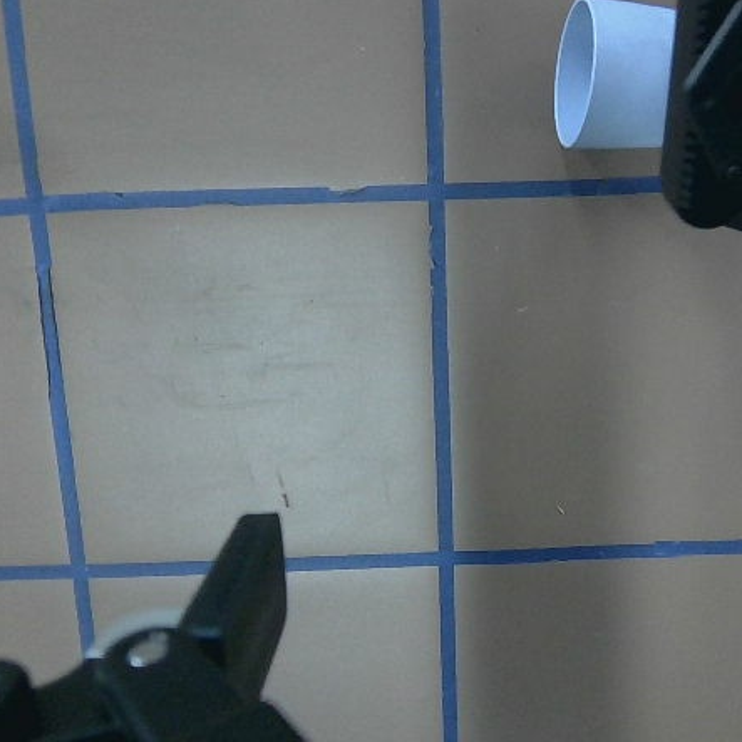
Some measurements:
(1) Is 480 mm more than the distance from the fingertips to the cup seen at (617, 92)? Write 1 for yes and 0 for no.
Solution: 1
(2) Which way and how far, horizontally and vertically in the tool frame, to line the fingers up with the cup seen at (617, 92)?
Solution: right: 58 mm; up: 109 mm
